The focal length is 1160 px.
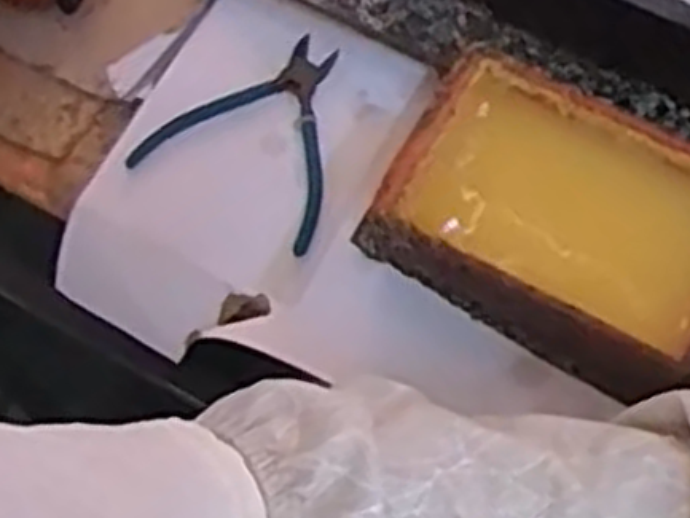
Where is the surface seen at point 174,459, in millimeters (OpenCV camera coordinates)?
(-56, 66, 382)

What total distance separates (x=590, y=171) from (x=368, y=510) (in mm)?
344

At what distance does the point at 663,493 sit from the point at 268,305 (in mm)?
317

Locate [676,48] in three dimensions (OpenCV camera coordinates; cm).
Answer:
(20.7, -13.1, 72.1)

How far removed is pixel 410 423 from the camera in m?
0.434

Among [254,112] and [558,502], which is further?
[254,112]

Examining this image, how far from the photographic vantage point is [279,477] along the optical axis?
395 millimetres

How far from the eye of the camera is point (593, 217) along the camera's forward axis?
0.675 meters

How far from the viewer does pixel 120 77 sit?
0.777 metres

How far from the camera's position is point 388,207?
65.0cm

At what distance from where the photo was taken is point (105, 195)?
2.378ft

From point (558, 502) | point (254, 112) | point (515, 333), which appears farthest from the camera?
point (254, 112)

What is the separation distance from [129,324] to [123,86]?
0.548 ft

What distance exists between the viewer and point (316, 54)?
0.760 m

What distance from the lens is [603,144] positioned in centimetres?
67.4

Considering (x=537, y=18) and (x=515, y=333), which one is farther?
(x=537, y=18)

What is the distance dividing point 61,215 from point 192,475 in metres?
0.400

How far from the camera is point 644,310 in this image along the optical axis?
66.6 centimetres

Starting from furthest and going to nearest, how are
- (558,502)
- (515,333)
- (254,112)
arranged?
(254,112)
(515,333)
(558,502)

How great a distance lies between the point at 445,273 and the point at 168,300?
17.2cm

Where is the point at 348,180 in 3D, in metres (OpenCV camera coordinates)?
(0.002, -0.049, 0.729)

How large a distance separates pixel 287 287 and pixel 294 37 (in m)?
0.172
